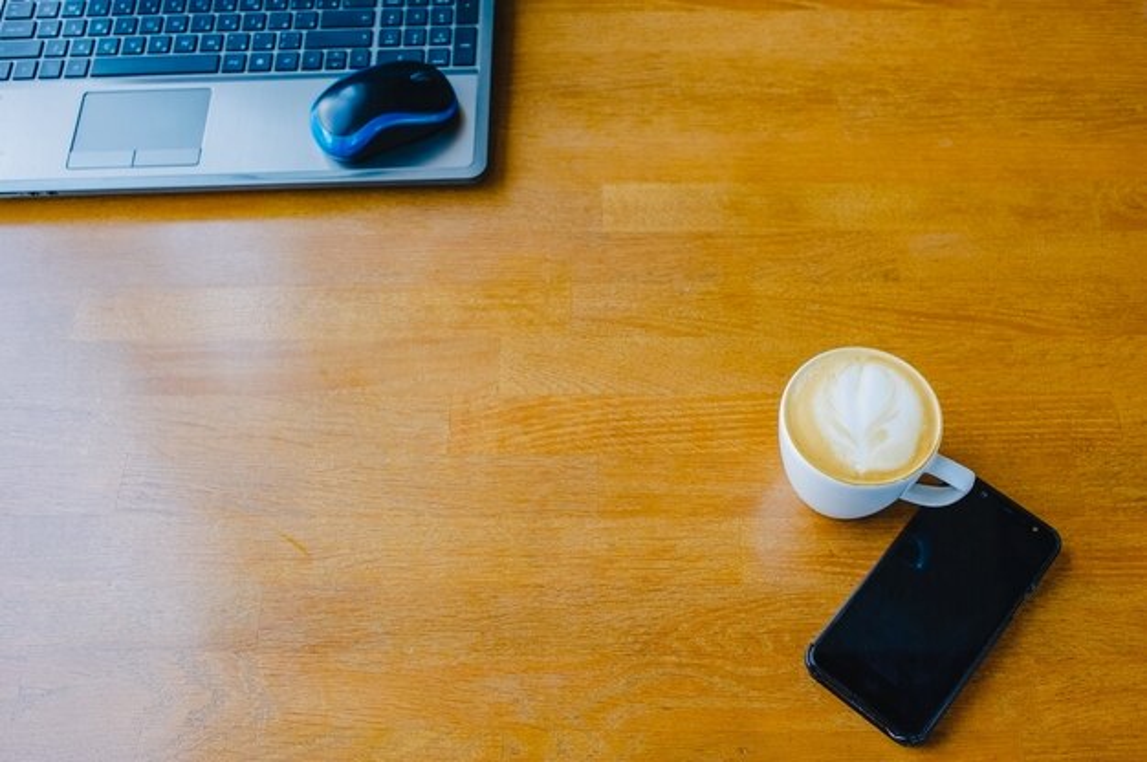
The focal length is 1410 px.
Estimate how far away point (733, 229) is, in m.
0.906
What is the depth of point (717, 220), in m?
0.910
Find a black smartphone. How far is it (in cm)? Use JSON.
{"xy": [931, 610], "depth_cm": 77.9}
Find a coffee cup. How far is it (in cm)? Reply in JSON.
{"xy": [865, 435], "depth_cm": 76.7}
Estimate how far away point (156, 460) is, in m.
0.849
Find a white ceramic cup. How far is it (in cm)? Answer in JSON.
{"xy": [867, 489], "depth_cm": 75.8}
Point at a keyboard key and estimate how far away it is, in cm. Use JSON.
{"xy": [154, 65], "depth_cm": 94.8}
